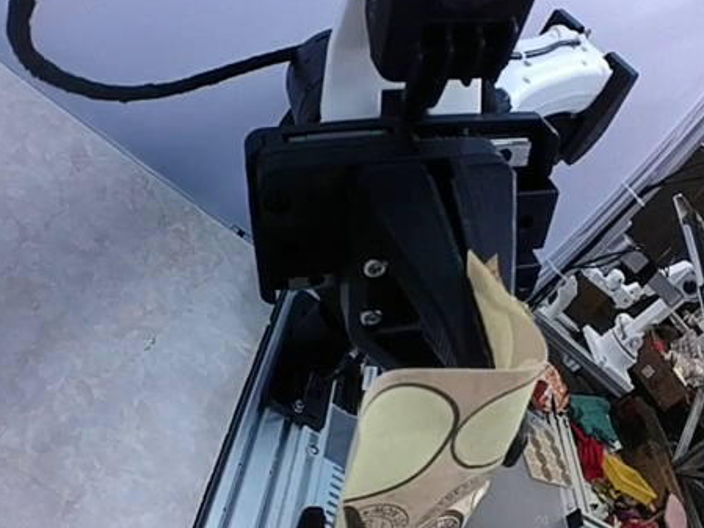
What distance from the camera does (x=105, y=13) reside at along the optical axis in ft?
2.095

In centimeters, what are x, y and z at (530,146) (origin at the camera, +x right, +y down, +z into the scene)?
(5.9, -3.8, 17.3)

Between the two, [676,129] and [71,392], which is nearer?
[71,392]

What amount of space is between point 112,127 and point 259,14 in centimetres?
25.3

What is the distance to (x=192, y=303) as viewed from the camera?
54.7 cm

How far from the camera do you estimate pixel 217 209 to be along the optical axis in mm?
742

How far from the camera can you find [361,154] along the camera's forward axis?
0.491 feet

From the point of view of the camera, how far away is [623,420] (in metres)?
3.156

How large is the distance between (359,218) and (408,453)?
6.8cm

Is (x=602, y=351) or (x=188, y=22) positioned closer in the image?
(x=188, y=22)

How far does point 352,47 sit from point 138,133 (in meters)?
0.626

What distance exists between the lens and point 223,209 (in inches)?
29.28

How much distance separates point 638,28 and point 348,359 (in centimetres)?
54.5

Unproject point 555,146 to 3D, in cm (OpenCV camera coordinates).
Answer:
(6.8, -3.9, 17.3)

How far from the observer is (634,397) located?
314.3cm

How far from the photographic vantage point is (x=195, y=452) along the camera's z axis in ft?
1.385

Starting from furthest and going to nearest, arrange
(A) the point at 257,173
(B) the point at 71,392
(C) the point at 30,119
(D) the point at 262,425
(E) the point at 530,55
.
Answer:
(C) the point at 30,119, (D) the point at 262,425, (B) the point at 71,392, (E) the point at 530,55, (A) the point at 257,173

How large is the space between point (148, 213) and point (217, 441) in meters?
0.283

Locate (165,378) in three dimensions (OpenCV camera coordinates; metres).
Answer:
(-0.161, 0.100, 0.456)

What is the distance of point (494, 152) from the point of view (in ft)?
0.502

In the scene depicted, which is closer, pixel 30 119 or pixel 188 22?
pixel 30 119

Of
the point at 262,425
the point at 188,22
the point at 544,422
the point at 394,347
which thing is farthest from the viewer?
the point at 544,422

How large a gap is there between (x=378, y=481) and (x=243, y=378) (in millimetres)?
441
